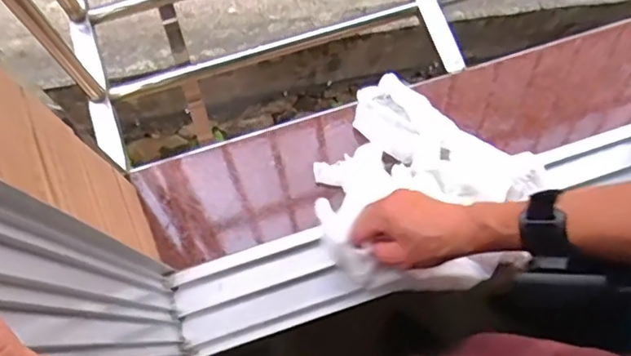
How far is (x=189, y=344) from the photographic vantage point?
0.611 metres

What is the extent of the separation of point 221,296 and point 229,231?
40.55 inches

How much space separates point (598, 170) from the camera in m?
0.672

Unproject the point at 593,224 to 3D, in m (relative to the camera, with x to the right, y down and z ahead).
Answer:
(0.205, 0.034, 0.425)

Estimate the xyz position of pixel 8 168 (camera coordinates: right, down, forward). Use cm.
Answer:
(-17.4, -0.5, 32.5)

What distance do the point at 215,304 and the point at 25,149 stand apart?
0.302 meters

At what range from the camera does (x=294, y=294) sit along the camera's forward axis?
61.8 centimetres

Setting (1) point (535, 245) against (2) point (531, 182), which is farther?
(2) point (531, 182)

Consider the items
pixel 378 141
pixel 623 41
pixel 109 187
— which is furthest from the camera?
pixel 623 41

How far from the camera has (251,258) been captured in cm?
62.9

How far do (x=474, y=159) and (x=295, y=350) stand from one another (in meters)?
0.653

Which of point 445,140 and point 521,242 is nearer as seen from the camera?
point 521,242

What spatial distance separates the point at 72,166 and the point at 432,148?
39.4 cm

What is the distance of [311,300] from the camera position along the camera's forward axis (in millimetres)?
616

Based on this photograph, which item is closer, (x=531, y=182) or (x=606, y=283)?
(x=606, y=283)

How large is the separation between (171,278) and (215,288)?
0.160ft

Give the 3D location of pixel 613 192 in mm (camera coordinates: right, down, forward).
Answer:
(225, 11, 433)

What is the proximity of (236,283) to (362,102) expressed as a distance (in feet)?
0.908

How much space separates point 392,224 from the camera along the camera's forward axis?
52.0cm

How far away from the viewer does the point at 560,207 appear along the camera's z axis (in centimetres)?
44.5

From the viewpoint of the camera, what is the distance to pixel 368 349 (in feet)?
3.729

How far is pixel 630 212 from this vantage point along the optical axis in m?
0.414

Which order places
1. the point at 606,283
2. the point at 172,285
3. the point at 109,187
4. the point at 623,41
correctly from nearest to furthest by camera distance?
the point at 606,283 < the point at 109,187 < the point at 172,285 < the point at 623,41
